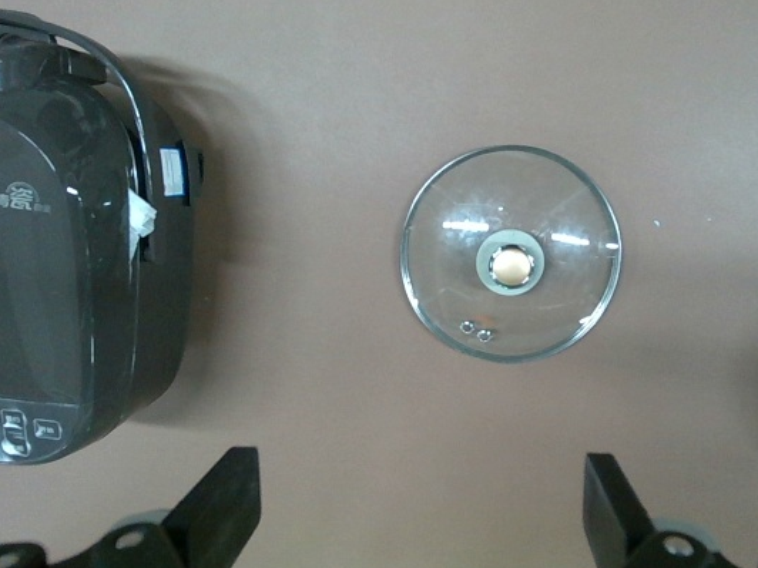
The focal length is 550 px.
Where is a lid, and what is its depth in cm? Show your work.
Location: (510, 251)
Edges: (401, 253), (620, 253)
Span in the image = 620 - 401 = 219 px
True span ≈ 24.1 cm
Distance = focal length × true span / span in the image = 550 × 24.1 / 219 = 60.5 cm
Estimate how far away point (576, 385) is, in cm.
63.3
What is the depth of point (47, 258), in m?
0.425
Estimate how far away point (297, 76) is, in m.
0.588
